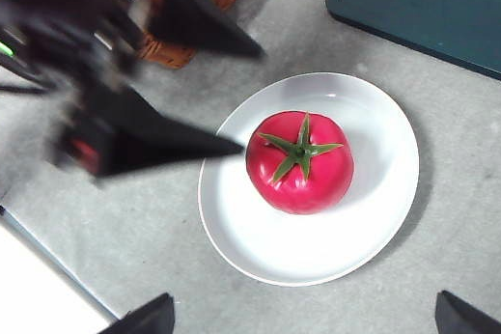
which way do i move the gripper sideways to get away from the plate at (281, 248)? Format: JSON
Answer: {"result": "right"}
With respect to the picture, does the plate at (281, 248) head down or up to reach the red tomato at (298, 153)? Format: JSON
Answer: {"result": "up"}
